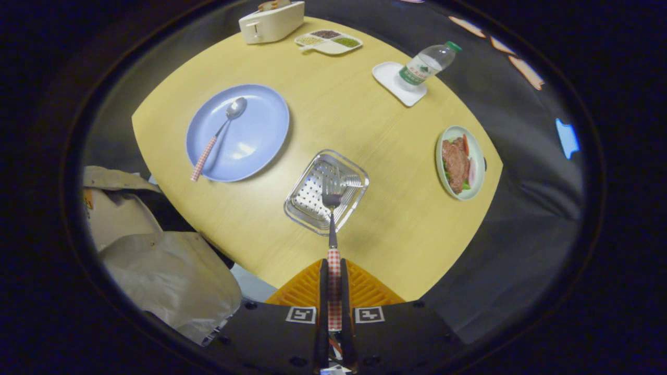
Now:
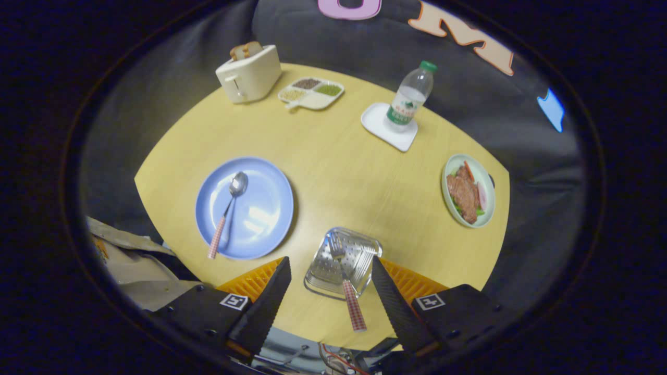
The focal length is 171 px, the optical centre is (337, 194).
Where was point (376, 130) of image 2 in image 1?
[385, 83]
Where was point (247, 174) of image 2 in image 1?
[247, 99]
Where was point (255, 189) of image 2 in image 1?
[252, 113]
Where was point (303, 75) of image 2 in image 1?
[324, 27]
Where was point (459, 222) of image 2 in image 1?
[444, 187]
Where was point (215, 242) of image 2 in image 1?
[200, 163]
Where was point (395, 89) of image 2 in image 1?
[413, 55]
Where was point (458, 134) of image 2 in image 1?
[464, 110]
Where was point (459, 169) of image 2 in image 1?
[457, 139]
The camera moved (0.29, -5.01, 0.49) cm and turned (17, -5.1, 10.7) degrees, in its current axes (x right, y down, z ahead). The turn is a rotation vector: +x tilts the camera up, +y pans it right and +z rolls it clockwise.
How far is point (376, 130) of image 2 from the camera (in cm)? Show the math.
Same point in image 1: (385, 83)
Lens distortion: too large to triangulate
Estimated depth ~ 37.6 cm
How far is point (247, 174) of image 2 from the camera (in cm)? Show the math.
Same point in image 1: (247, 99)
Lens distortion: too large to triangulate
Estimated depth ~ 31.6 cm
